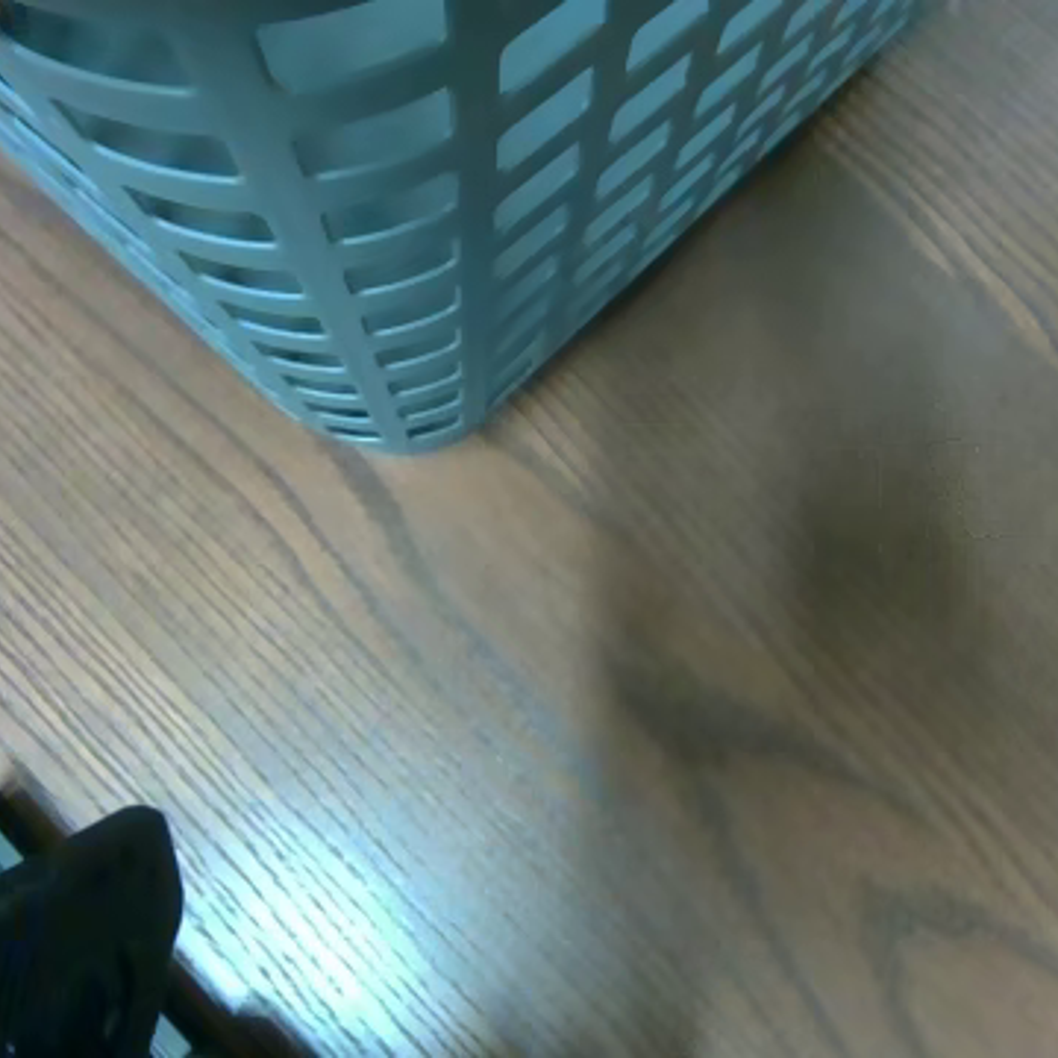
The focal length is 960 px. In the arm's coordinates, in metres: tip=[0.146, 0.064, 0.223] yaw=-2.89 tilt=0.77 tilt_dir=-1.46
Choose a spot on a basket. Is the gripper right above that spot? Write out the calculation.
Basket: at (380, 177)
Spot straight below the gripper: (533, 843)
Error right in the image ≈ -0.038 m
Error up in the image ≈ 0.114 m
Image right, in the arm's axes = (cos(yaw), sin(yaw)) = (cos(-2.89), sin(-2.89)) = (-0.969, -0.249)
Image up, in the arm's axes = (-sin(yaw), cos(yaw)) = (0.249, -0.969)
Move = error right × image right + error up × image up = -0.038 × (-0.969, -0.249) + 0.114 × (0.249, -0.969) = (0.065, -0.101) m
New position = tip + move = (0.146, 0.064) + (0.065, -0.101) = (0.211, -0.037) m
Length of the move = √(0.065² + (-0.101)²) = 0.120 m
Lined up (within 0.02 m)? 0.120 ≥ 0.02, so no
